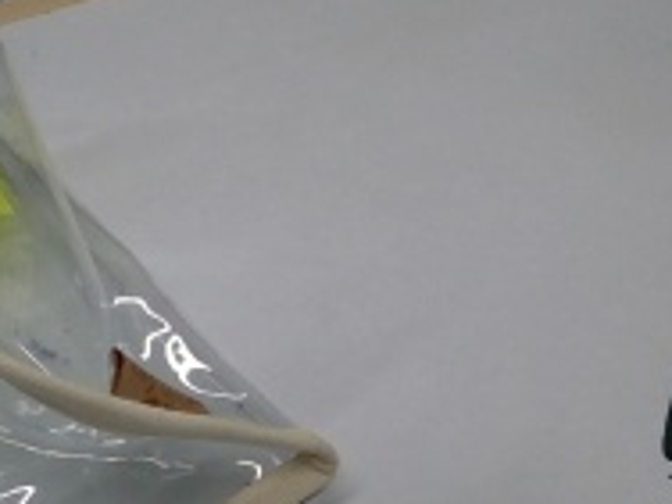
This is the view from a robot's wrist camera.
Input: Does the gap between the lens and pixel (262, 126) exceed 800 mm? Return a boolean.
Output: False
Input: farther from camera: pixel (316, 44) than pixel (130, 134)? Return a boolean.
Output: True
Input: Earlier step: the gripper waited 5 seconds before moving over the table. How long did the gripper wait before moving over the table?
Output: 5 seconds
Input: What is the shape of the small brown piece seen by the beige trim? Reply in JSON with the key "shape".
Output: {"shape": "roughly triangular"}
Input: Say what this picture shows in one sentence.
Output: A clear plastic bag or pouch with beige edging lies on a plain white surface.
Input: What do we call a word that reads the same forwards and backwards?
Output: It is called a palindrome.
Input: Who is nearer to the camera, pixel (209, 373) or pixel (151, 384)?
Output: Pixel (151, 384)
Input: Estimate the distance between the camera and the bag at (19, 470). In mm, please.
Output: 184 mm
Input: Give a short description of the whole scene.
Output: Most of the view is a plain, pale surface with nothing on it. A shiny see-through item with beige trim fills the lower left, with a bit of brown and a patch of bright yellow-green showing. A dark object just enters the frame at the right edge.
